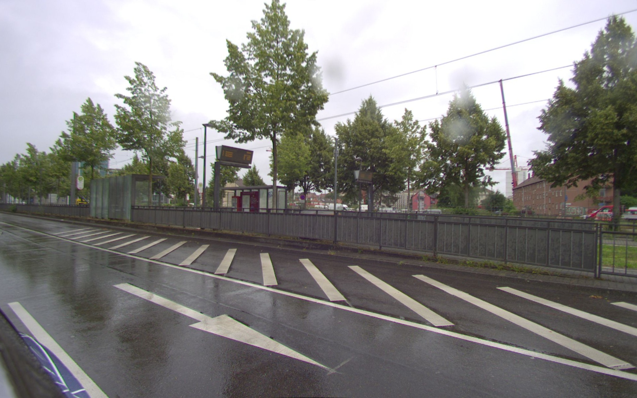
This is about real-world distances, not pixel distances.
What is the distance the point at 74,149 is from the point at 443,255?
88.3 feet

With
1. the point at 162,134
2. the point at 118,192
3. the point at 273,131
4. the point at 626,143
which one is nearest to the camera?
the point at 273,131

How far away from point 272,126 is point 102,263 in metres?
6.34

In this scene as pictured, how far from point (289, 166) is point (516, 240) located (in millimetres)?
20925

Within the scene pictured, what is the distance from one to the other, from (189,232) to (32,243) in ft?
18.8

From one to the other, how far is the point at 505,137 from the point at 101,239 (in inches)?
1206

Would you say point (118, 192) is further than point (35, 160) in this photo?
No

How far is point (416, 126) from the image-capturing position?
794 inches

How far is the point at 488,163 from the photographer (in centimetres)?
2908

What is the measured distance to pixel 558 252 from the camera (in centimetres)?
612

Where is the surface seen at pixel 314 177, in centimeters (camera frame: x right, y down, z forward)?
(10, -236, 3961)

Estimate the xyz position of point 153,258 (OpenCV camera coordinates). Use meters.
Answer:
(-4.49, 1.65, 9.29)

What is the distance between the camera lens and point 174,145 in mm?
19059

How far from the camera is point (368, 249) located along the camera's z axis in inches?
341

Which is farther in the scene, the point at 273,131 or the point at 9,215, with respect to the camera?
the point at 9,215

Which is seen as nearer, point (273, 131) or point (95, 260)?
point (95, 260)

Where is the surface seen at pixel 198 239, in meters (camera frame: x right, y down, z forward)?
(-4.41, 1.57, 12.72)

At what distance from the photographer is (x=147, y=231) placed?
1650 centimetres

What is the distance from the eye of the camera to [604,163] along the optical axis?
23566 mm

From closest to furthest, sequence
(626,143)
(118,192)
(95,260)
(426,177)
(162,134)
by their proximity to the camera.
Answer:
(95,260)
(162,134)
(118,192)
(626,143)
(426,177)

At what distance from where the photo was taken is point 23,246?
12134mm

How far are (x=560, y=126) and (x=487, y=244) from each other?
78.4 ft

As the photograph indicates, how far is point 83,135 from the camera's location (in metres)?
25.1
